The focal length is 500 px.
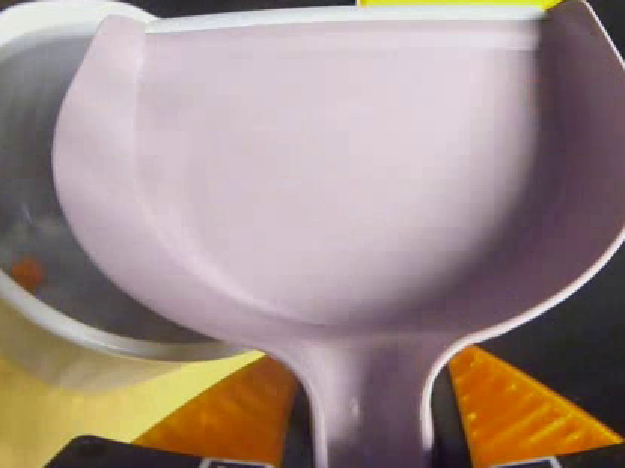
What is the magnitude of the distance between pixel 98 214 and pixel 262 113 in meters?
0.071

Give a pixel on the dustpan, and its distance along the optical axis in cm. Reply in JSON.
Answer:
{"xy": [351, 179], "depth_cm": 16.2}

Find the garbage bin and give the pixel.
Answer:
(12, 240)

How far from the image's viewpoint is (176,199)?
0.557 ft

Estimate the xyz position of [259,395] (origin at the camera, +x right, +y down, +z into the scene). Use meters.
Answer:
(-0.014, 0.048, 0.118)

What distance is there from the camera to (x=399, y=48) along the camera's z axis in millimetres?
160

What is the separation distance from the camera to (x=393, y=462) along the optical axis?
9.7 cm

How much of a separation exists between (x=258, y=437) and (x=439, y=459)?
3.9 cm

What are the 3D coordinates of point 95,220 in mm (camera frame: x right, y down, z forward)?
(-69, -2, 144)

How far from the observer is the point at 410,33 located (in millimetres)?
159

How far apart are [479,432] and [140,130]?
0.158m

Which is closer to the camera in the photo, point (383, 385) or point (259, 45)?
point (383, 385)

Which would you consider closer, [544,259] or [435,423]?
[435,423]

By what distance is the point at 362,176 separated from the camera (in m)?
0.162

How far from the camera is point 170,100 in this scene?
17.2 cm

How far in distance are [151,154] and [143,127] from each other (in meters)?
0.013

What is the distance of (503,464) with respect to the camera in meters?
0.076

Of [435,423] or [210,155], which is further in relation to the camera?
[210,155]

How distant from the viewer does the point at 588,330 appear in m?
0.666
